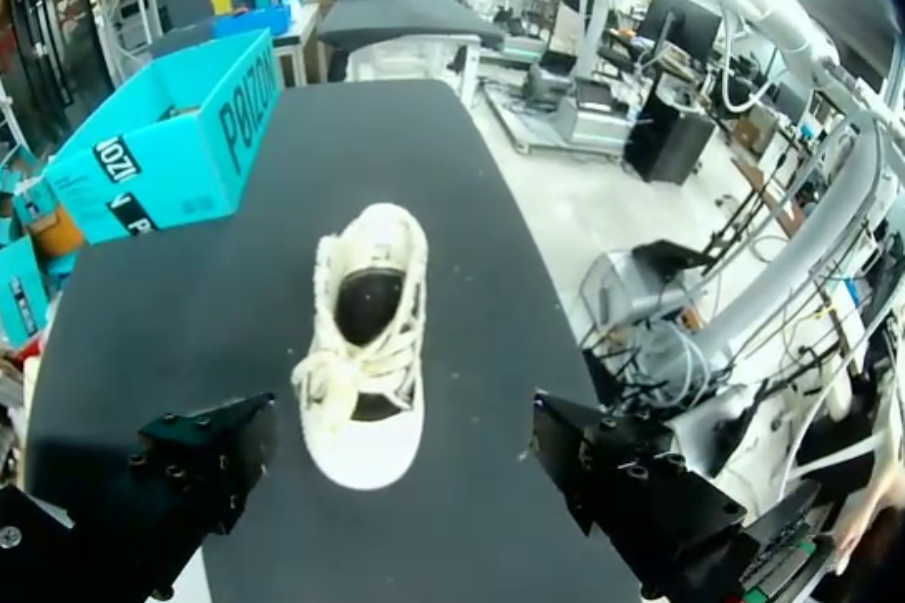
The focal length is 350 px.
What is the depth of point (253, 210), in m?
0.42
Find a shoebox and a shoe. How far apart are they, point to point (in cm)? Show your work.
Shoebox: at (170, 143), depth ≈ 30.5 cm
Shoe: at (361, 352), depth ≈ 23.3 cm
Gap across the image ≈ 30.3 cm
Depth gap = 30.5 - 23.3 = 7.2 cm
Distance = √(gap across the image² + depth gap²) = √(30.3² + 7.2²) = 31.1 cm
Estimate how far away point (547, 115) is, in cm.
198.2
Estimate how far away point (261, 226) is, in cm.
40.6
